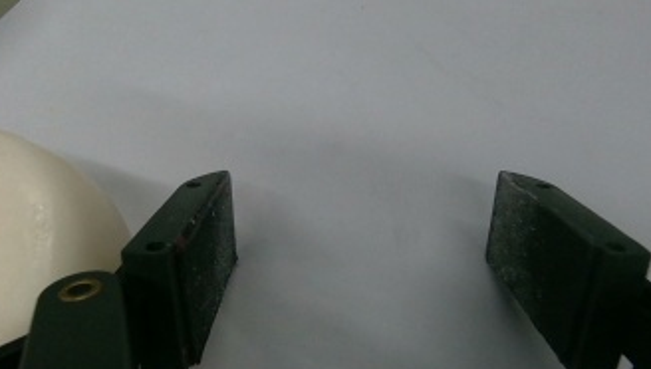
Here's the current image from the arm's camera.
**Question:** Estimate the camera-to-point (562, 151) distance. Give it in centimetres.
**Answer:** Around 12.1 centimeters

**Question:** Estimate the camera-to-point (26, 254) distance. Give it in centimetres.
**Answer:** Around 6.8 centimeters

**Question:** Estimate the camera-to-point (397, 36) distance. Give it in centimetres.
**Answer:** Around 14.2 centimeters

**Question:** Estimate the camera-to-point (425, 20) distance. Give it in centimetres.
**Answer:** Around 14.6 centimeters

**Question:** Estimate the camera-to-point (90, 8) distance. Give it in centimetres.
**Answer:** Around 15.0 centimeters

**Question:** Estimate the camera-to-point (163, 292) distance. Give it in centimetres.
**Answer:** Around 6.4 centimeters

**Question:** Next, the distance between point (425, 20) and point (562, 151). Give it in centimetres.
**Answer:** Around 6.2 centimeters

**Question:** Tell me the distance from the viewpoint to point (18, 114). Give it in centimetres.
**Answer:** Around 12.8 centimeters

